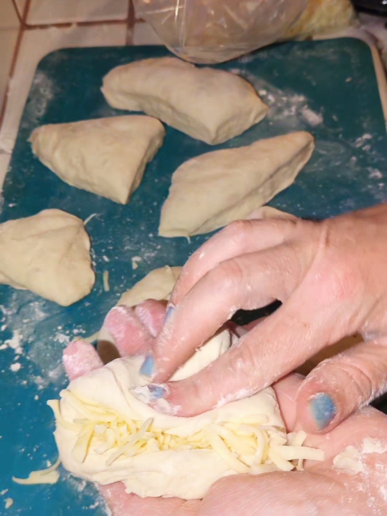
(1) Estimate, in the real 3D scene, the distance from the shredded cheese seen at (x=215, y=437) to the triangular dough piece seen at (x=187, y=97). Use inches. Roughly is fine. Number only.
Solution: 7
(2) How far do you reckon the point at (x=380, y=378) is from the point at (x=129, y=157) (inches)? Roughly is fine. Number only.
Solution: 7
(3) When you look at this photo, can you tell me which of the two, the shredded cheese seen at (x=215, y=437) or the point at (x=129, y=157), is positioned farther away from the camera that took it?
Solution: point at (x=129, y=157)
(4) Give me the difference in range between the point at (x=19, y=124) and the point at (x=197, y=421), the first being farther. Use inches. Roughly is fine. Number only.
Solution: 6
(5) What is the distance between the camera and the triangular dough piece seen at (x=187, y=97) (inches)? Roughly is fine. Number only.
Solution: 15
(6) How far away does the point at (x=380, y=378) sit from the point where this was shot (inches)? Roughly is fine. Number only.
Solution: 10
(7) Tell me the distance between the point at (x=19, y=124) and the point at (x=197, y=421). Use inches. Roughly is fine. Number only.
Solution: 9
